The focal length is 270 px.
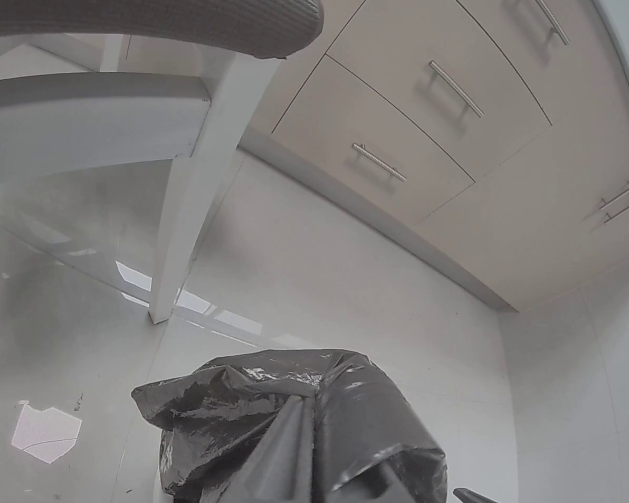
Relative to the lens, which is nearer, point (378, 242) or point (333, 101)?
point (333, 101)

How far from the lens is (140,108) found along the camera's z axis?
90mm

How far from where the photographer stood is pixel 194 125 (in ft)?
0.386

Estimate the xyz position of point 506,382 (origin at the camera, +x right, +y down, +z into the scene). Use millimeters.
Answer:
(800, 545, 927)

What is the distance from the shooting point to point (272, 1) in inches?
2.47

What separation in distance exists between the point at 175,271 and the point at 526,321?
52.36 inches

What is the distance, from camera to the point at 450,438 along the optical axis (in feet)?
2.020

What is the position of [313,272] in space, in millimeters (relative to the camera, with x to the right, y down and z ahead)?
(-2, 47, 629)

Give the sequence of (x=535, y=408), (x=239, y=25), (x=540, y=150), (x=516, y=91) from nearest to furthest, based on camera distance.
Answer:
(x=239, y=25)
(x=516, y=91)
(x=540, y=150)
(x=535, y=408)

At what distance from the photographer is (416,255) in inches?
36.57

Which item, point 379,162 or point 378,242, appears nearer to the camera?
point 379,162

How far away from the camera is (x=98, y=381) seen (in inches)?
11.68

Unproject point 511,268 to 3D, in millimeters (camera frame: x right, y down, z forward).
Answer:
(681, 59, 824)

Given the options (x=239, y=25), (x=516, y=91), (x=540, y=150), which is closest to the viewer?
(x=239, y=25)

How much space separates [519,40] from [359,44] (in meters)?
0.295

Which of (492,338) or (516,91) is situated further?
(492,338)

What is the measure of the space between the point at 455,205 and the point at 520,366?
82.7 cm

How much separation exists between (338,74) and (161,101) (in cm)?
47.4

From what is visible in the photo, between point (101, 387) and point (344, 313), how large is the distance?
49.2 centimetres

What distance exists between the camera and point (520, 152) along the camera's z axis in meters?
0.510

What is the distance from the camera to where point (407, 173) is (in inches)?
24.32

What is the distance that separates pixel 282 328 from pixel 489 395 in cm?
84.4

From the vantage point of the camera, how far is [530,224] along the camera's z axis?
659 mm
